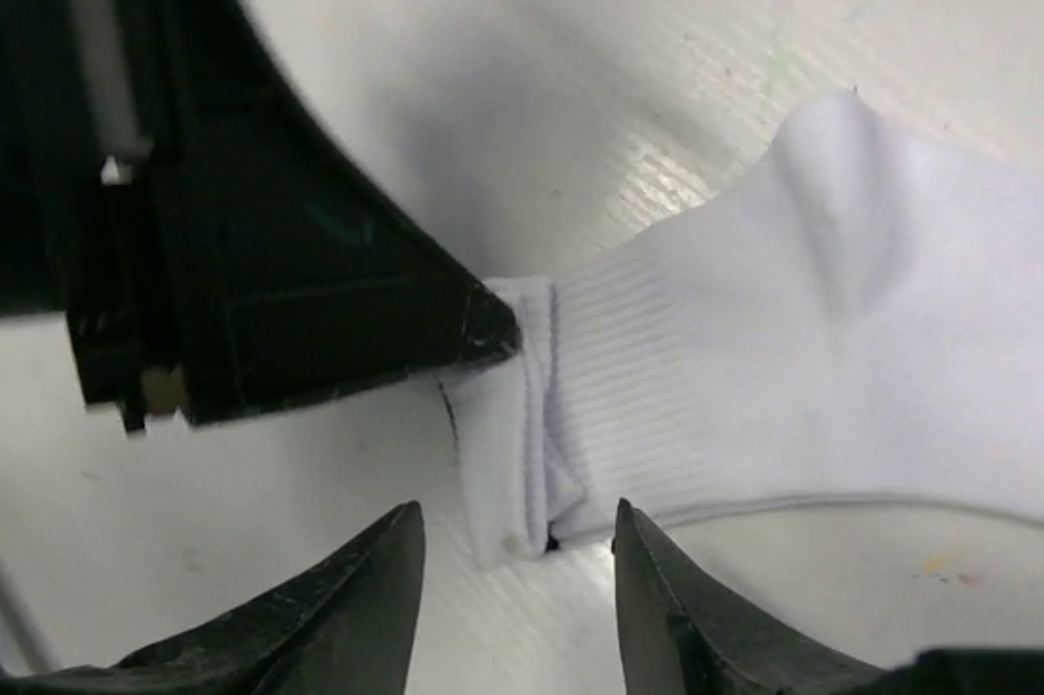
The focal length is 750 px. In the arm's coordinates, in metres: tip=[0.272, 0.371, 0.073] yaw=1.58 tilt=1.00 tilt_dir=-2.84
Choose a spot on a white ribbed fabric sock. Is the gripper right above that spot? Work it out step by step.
White ribbed fabric sock: pixel (898, 317)
Going straight down, the gripper lands at: (621, 513)
Error right in the image ≈ 0.070 m
Error up in the image ≈ 0.048 m
Image right, in the arm's axes = (cos(yaw), sin(yaw)) = (cos(1.58), sin(1.58)) = (-0.009, 1.000)
Image up, in the arm's axes = (-sin(yaw), cos(yaw)) = (-1.000, -0.009)
Move = error right × image right + error up × image up = 0.070 × (-0.009, 1.000) + 0.048 × (-1.000, -0.009) = (-0.049, 0.070) m
New position = tip + move = (0.272, 0.371) + (-0.049, 0.070) = (0.223, 0.441) m
Length of the move = √((-0.049)² + 0.070²) = 0.085 m
Lined up (within 0.02 m)? 0.085 ≥ 0.02, so no
